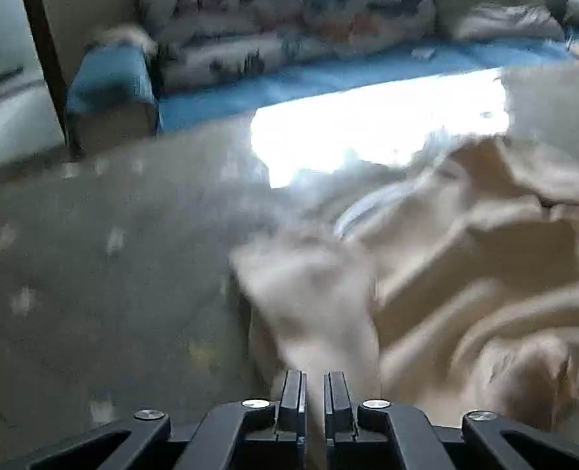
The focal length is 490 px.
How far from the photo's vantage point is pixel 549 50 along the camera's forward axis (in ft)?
5.462

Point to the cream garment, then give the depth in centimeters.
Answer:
(496, 289), 32.3 centimeters

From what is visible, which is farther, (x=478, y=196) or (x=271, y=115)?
(x=271, y=115)

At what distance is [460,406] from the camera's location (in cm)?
26.1

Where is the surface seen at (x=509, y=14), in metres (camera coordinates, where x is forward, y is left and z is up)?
(1.784, -0.922, 0.961)

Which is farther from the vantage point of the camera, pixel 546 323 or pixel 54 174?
pixel 54 174

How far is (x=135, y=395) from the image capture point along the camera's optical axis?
0.299 m

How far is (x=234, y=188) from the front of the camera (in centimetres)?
47.6

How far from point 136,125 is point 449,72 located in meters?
1.003

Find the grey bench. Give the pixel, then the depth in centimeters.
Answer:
(49, 276), 40.6 centimeters

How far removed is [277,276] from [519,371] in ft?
0.560

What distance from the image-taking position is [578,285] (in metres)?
0.313

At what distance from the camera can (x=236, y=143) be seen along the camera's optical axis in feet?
1.805

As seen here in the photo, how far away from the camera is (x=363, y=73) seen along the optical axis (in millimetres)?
1547

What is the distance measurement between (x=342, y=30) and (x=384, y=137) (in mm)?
1370

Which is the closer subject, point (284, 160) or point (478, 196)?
point (478, 196)

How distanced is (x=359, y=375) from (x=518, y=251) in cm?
16.5

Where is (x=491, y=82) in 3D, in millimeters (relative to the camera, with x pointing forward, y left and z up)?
(636, -288, 224)

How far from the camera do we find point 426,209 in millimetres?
406
